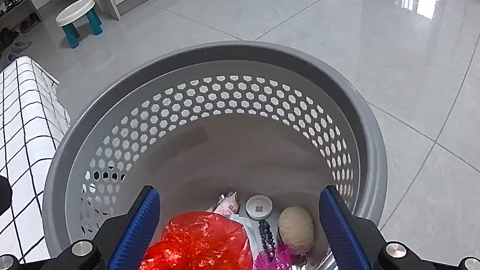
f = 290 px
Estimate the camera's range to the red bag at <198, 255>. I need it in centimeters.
27
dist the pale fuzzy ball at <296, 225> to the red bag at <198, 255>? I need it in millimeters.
133
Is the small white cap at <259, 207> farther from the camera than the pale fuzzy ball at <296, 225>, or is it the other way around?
small white cap
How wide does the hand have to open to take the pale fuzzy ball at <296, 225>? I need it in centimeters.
4
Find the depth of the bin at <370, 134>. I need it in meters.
0.17
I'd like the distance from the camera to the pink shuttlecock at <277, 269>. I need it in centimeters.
33
